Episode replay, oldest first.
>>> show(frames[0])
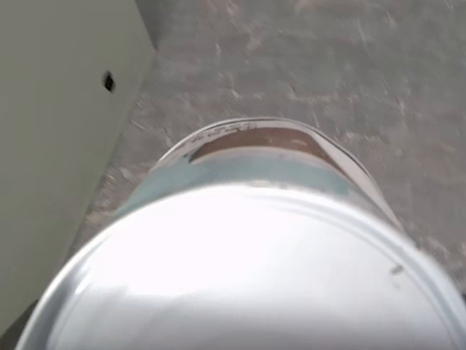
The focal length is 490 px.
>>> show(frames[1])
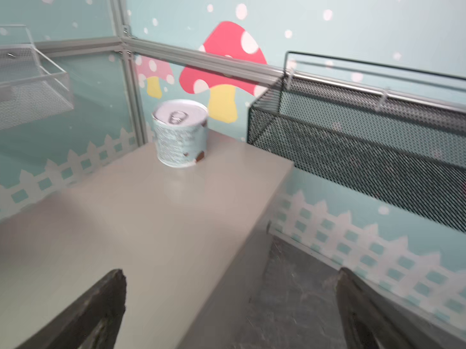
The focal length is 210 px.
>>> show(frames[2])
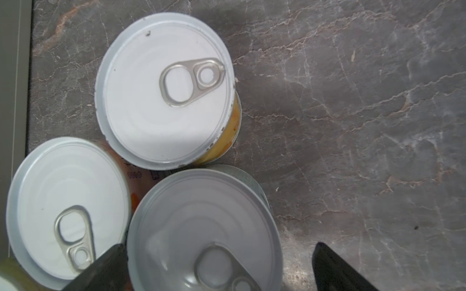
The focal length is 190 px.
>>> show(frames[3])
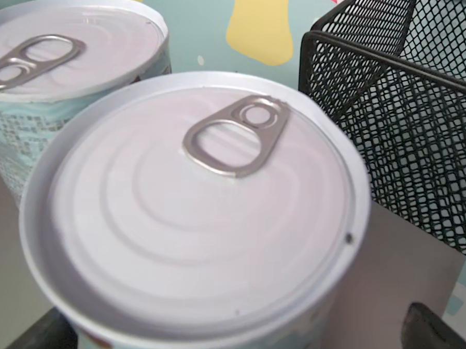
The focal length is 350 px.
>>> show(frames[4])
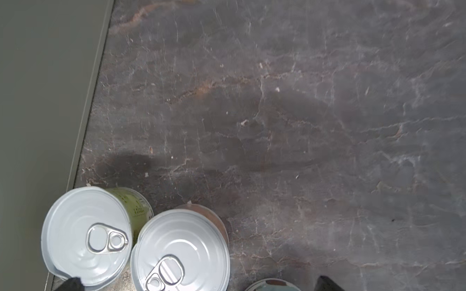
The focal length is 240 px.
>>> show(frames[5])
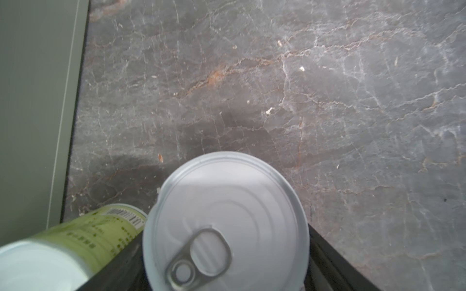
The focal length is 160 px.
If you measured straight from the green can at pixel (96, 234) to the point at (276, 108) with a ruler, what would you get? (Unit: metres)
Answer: About 0.147 m, straight-line.
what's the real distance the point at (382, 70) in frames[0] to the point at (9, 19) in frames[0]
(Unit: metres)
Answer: They're about 0.352 m apart.
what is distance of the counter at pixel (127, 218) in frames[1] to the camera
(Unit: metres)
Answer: The counter at pixel (127, 218) in frames[1] sits about 0.228 m away.
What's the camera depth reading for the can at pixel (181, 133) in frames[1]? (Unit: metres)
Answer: Somewhere near 0.265 m.
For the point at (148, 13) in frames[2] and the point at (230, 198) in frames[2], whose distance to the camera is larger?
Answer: Farther: the point at (148, 13) in frames[2]
